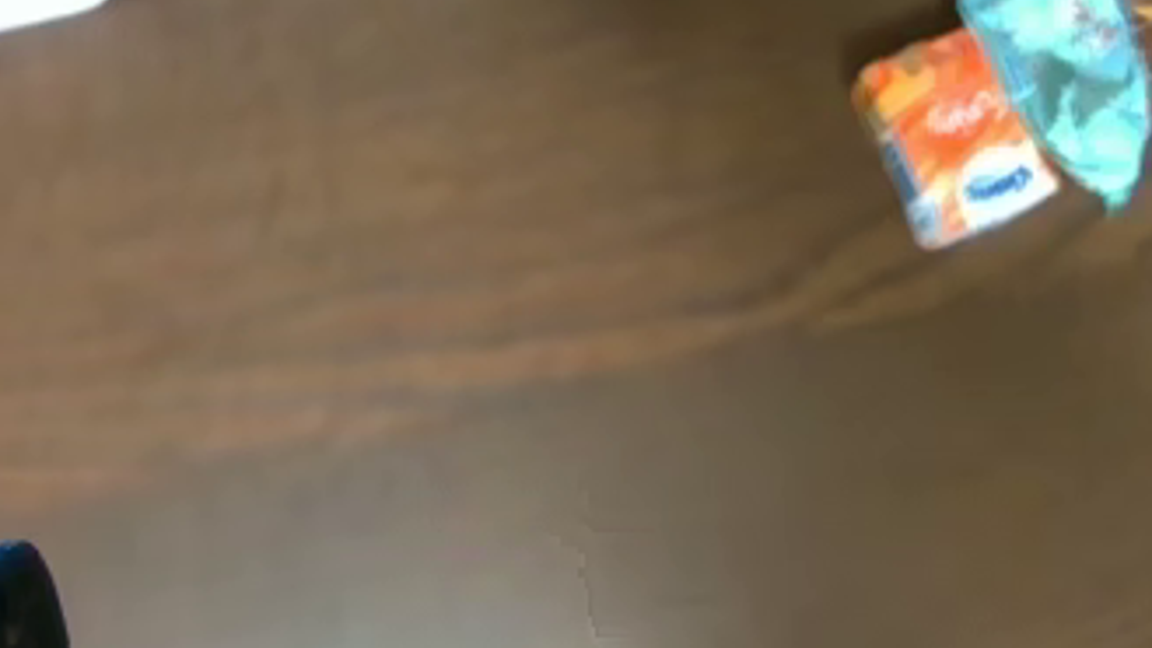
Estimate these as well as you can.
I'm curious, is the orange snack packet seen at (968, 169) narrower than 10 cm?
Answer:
Yes.
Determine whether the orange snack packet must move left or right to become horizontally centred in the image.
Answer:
Left.
